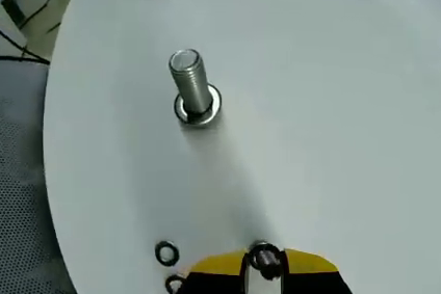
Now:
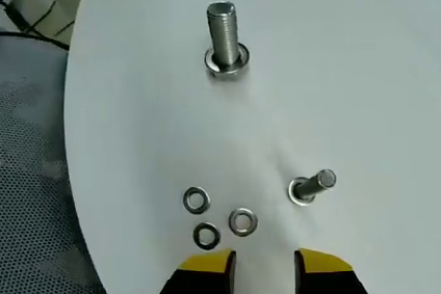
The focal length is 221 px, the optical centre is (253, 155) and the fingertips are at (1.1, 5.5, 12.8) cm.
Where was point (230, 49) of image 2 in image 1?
[199, 99]
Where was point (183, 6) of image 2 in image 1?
[164, 29]
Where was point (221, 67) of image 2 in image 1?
[190, 115]
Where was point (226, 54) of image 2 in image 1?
[195, 104]
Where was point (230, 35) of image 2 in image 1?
[198, 86]
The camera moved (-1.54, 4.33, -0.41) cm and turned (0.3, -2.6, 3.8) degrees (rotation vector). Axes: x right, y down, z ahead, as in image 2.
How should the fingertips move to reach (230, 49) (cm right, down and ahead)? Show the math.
Match in image 1: (199, 99)
Lens distortion: too large to triangulate
Estimated depth ≈ 14.9 cm
Right of the camera ≈ -1.7 cm
Down from the camera ≈ -7.8 cm
Offset = (right, down, depth) − fingertips = (-1.7, -7.8, 14.9) − (1.1, 5.5, 12.8) = (-2.8, -13.3, 2.1) cm
Between the fingers? no
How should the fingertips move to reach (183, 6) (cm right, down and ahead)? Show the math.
Match in image 1: (164, 29)
Lens distortion: too large to triangulate
Estimated depth ≈ 21.1 cm
Right of the camera ≈ -8.5 cm
Down from the camera ≈ -17.9 cm
Offset = (right, down, depth) − fingertips = (-8.5, -17.9, 21.1) − (1.1, 5.5, 12.8) = (-9.6, -23.4, 8.3) cm
Between the fingers? no
